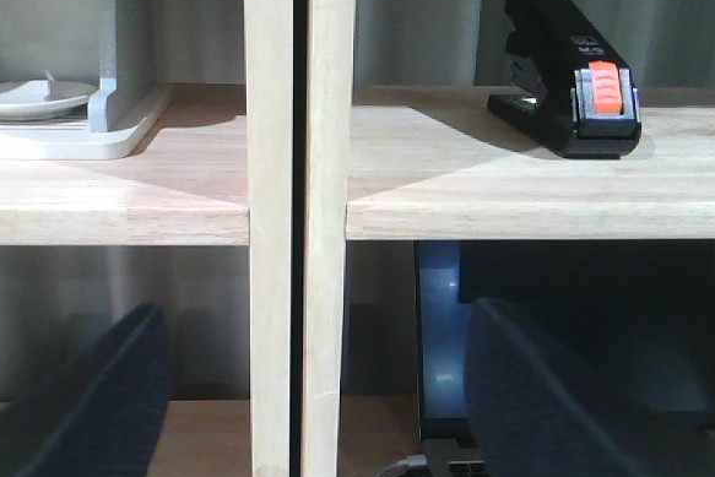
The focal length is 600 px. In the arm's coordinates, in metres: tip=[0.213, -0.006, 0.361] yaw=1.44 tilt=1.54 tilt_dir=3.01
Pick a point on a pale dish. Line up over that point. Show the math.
Pale dish: at (25, 98)
Where the gripper would land: (313, 472)
Gap right in the image ≈ -0.171 m
Gap up in the image ≈ 0.263 m
Image right, in the arm's axes = (cos(yaw), sin(yaw)) = (cos(1.44), sin(1.44)) = (0.130, 0.991)
Image up, in the arm's axes = (-sin(yaw), cos(yaw)) = (-0.991, 0.130)
Move = gap right * image right + gap up * image up = -0.171 * (0.130, 0.991) + 0.263 * (-0.991, 0.130) = (-0.283, -0.135) m
New position = tip + move = (0.213, -0.006) + (-0.283, -0.135) = (-0.070, -0.141) m
Length of the move = sqrt((-0.283)^2 + (-0.135)^2) = 0.314 m
Lined up to begin with (within 0.02 m)? 0.314 >= 0.02, so no
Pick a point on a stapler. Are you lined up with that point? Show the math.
Stapler: at (573, 70)
Where the gripper would land: (313, 472)
Gap right in the image ≈ 0.145 m
Gap up in the image ≈ 0.233 m
Image right, in the arm's axes = (cos(yaw), sin(yaw)) = (cos(1.44), sin(1.44)) = (0.130, 0.991)
Image up, in the arm's axes = (-sin(yaw), cos(yaw)) = (-0.991, 0.130)
Move = gap right * image right + gap up * image up = 0.145 * (0.130, 0.991) + 0.233 * (-0.991, 0.130) = (-0.212, 0.174) m
New position = tip + move = (0.213, -0.006) + (-0.212, 0.174) = (0.001, 0.168) m
Length of the move = sqrt((-0.212)^2 + 0.174^2) = 0.274 m
Lined up (within 0.02 m)? 0.274 >= 0.02, so no
